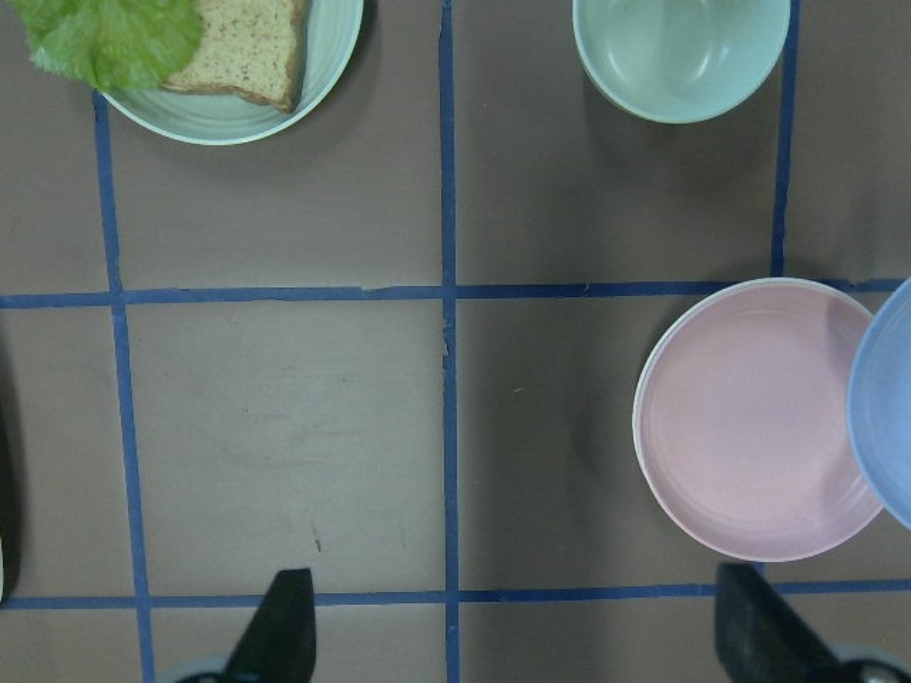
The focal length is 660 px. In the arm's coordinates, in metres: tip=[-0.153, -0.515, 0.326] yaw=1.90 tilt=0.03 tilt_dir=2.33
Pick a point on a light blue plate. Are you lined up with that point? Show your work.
Light blue plate: at (880, 373)
Where the gripper would land: (468, 375)
Offset right in the picture ≈ 0.273 m
Offset up in the picture ≈ 0.004 m
Picture right, in the arm's axes = (cos(yaw), sin(yaw)) = (cos(1.90), sin(1.90)) = (-0.323, 0.946)
Picture up, in the arm's axes = (-sin(yaw), cos(yaw)) = (-0.946, -0.323)
Move = offset right × picture right + offset up × picture up = 0.273 × (-0.323, 0.946) + 0.004 × (-0.946, -0.323) = (-0.092, 0.257) m
Target = tip + move = (-0.153, -0.515) + (-0.092, 0.257) = (-0.245, -0.258) m
Distance to move = √((-0.092)² + 0.257²) = 0.273 m
Lined up (within 0.02 m)? 0.273 ≥ 0.02, so no
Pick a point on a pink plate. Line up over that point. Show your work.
Pink plate: at (745, 451)
Where the gripper would land: (468, 375)
Offset right in the picture ≈ 0.208 m
Offset up in the picture ≈ -0.063 m
Picture right, in the arm's axes = (cos(yaw), sin(yaw)) = (cos(1.90), sin(1.90)) = (-0.323, 0.946)
Picture up, in the arm's axes = (-sin(yaw), cos(yaw)) = (-0.946, -0.323)
Move = offset right × picture right + offset up × picture up = 0.208 × (-0.323, 0.946) + (-0.063) × (-0.946, -0.323) = (-0.008, 0.217) m
Target = tip + move = (-0.153, -0.515) + (-0.008, 0.217) = (-0.161, -0.298) m
Distance to move = √((-0.008)² + 0.217²) = 0.217 m
Lined up before the move (within 0.02 m)? 0.217 ≥ 0.02, so no
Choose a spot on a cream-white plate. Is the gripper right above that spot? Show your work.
Cream-white plate: at (201, 120)
Where the gripper would land: (468, 375)
Offset right in the picture ≈ -0.180 m
Offset up in the picture ≈ 0.185 m
Picture right, in the arm's axes = (cos(yaw), sin(yaw)) = (cos(1.90), sin(1.90)) = (-0.323, 0.946)
Picture up, in the arm's axes = (-sin(yaw), cos(yaw)) = (-0.946, -0.323)
Move = offset right × picture right + offset up × picture up = -0.180 × (-0.323, 0.946) + 0.185 × (-0.946, -0.323) = (-0.117, -0.230) m
Target = tip + move = (-0.153, -0.515) + (-0.117, -0.230) = (-0.270, -0.745) m
Distance to move = √((-0.117)² + (-0.230)²) = 0.258 m
Lined up (within 0.02 m)? 0.258 ≥ 0.02, so no
